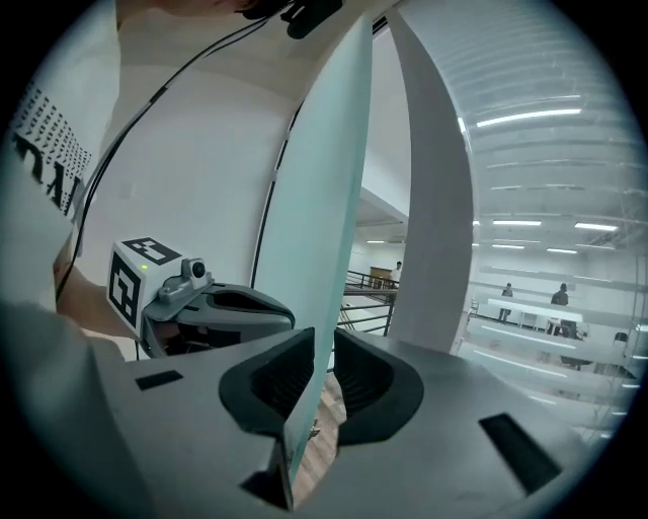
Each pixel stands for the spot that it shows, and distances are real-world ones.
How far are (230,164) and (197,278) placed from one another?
1.640ft

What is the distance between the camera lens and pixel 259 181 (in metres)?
0.506

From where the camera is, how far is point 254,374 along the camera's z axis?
0.053m

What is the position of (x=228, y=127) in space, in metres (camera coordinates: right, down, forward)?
(-0.348, -0.468, 0.397)

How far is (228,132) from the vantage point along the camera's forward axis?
402 mm

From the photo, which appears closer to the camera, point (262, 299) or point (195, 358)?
point (195, 358)

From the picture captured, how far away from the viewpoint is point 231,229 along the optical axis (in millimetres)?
487

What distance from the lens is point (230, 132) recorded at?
1.333 feet

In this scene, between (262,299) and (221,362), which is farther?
(262,299)

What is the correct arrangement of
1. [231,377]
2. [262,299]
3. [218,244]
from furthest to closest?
[218,244] > [262,299] > [231,377]

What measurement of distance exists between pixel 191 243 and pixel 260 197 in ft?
0.961

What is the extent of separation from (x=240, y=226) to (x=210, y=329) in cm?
48.6

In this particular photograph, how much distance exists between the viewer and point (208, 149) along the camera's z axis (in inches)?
15.11

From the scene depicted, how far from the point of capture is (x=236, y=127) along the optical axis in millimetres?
411

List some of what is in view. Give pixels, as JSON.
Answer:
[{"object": "white pillar", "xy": [435, 204]}]

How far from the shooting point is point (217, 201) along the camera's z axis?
0.440 metres

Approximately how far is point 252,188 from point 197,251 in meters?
0.296

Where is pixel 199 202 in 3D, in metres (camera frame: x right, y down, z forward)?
(-0.416, -0.182, 0.410)
